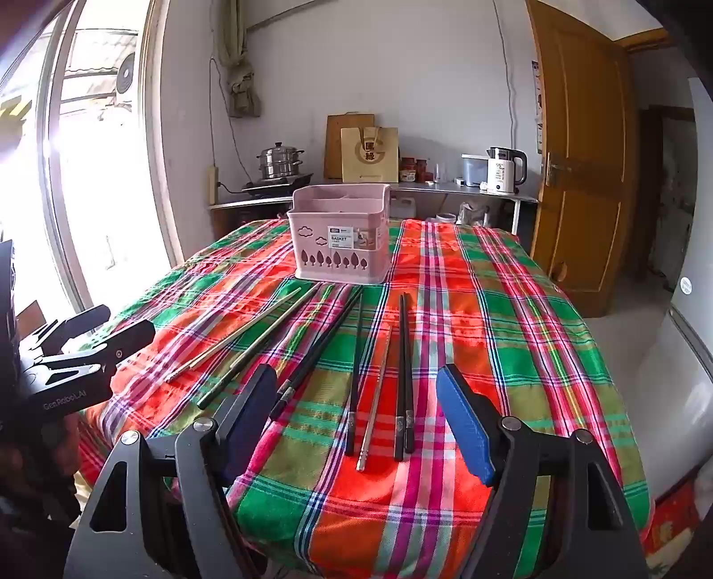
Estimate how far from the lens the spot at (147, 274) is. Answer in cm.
140 centimetres

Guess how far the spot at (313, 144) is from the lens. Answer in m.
1.62 metres

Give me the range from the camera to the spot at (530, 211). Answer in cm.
117 centimetres

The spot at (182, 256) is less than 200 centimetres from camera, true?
yes

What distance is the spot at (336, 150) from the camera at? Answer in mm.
1576 millimetres

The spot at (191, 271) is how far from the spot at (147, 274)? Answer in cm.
135 centimetres

